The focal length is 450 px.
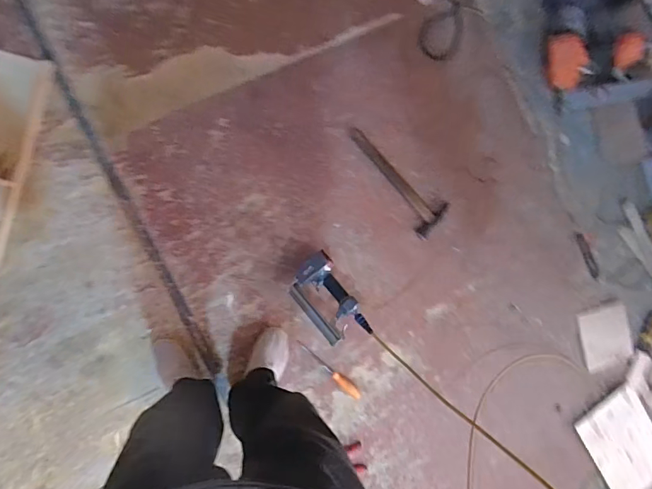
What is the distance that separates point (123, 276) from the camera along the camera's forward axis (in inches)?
45.74

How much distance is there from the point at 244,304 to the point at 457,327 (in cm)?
64.6

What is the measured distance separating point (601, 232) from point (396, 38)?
3.016 feet

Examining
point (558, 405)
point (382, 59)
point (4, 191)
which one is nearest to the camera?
point (4, 191)

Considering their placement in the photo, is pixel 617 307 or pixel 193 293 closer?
pixel 193 293

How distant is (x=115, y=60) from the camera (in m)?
1.17

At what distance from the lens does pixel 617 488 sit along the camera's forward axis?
4.892 feet

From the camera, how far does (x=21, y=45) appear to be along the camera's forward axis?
1082 millimetres

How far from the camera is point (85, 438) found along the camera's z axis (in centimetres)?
113.3

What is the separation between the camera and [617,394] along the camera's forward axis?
1.47 metres

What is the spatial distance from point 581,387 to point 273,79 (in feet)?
4.45

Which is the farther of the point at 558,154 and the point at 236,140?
the point at 558,154

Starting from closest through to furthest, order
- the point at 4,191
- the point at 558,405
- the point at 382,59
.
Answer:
the point at 4,191 < the point at 382,59 < the point at 558,405

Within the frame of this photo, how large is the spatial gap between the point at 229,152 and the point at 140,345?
0.56m

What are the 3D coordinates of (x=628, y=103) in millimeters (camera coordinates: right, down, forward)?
(884, -413, 1302)

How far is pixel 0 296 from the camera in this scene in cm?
109.1

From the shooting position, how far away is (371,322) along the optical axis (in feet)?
4.16

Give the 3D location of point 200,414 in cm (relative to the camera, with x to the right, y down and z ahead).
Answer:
(-28.8, 39.0, 102.1)

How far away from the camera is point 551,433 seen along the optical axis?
1.44 m

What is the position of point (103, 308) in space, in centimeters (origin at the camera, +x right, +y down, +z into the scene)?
(-57.5, 16.5, 115.4)

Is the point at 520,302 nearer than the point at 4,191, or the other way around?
the point at 4,191

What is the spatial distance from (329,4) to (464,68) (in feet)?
1.45

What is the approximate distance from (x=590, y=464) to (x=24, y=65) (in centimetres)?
202.2
